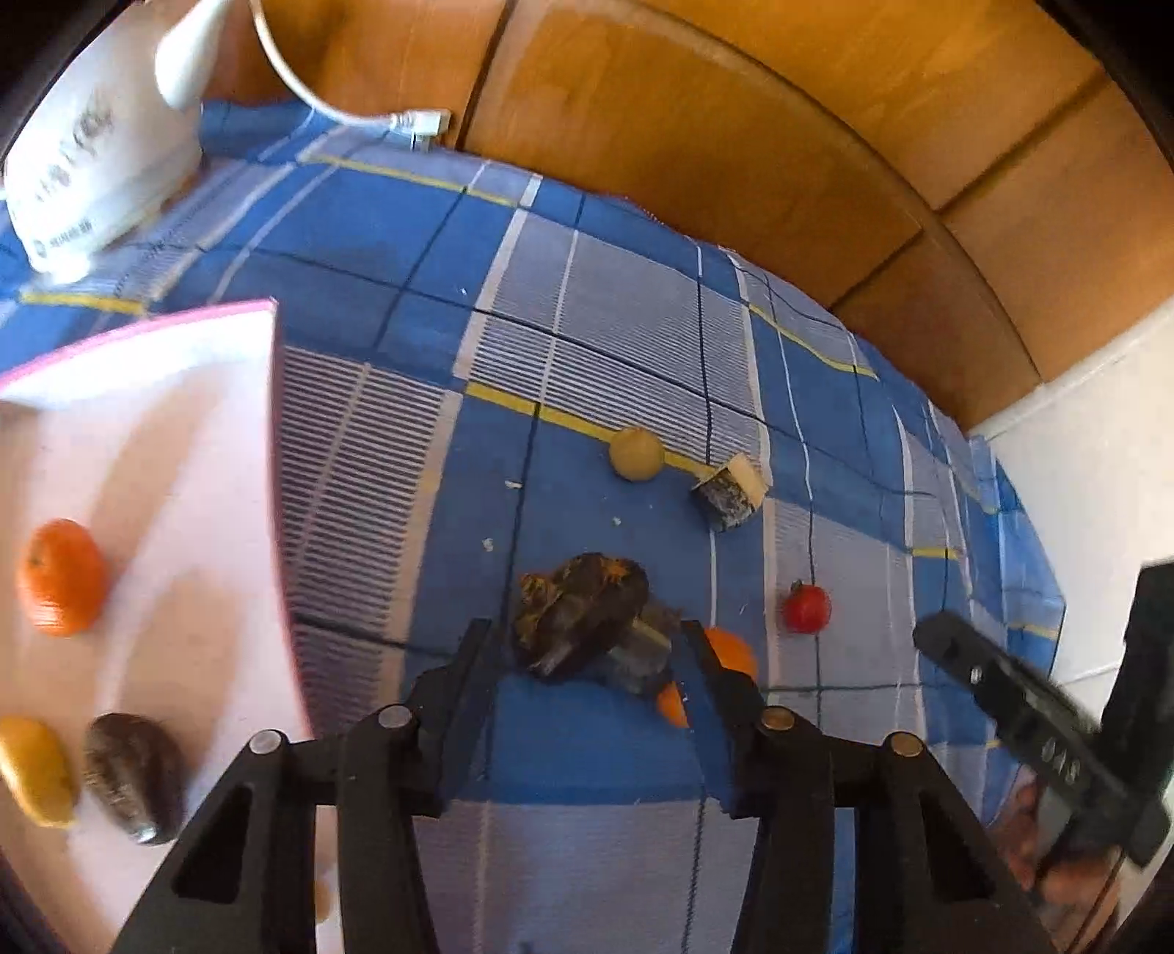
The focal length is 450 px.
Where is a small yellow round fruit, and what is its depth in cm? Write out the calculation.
Location: (637, 452)
Endpoints: (609, 453), (665, 453)
Apparent span = 665 - 609 = 56 px
Physical span ≈ 2.5 cm
Depth = focal length · physical span / apparent span = 450 · 2.5 / 56 = 20.1 cm
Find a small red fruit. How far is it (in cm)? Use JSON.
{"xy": [805, 610], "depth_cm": 20.4}
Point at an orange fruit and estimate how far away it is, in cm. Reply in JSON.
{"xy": [727, 643], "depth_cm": 16.0}
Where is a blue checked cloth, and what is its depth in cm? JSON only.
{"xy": [478, 319], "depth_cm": 20.1}
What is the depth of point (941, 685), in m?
0.264
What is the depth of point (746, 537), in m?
0.225
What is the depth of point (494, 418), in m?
0.188
